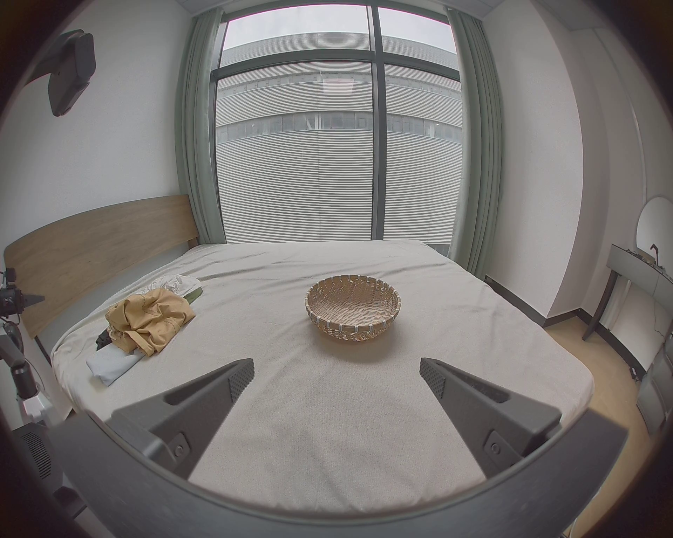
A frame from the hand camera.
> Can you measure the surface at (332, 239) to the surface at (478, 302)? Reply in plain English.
I'd say 1.235 m.
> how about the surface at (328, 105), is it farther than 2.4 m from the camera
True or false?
false
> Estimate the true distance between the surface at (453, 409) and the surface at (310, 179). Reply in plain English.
Straight line: 1.599 m.
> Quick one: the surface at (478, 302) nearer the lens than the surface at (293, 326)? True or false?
false
